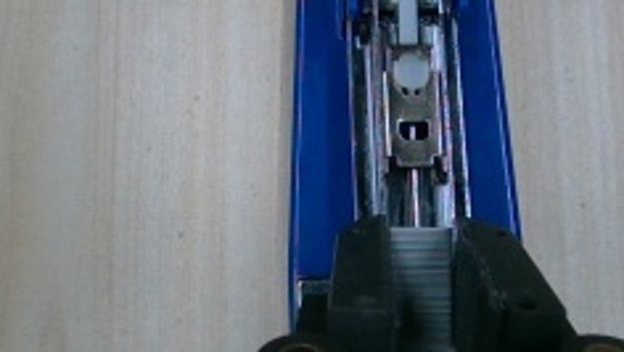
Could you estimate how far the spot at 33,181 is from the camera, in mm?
The camera is 154 millimeters from the spot at 33,181.
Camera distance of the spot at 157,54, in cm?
Its depth is about 15.7 centimeters.
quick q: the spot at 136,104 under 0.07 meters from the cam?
No
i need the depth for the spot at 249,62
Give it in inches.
Looks like 6.1 inches.
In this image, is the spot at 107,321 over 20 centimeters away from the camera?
No
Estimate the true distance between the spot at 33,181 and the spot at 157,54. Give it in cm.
It's about 4.5 centimeters.
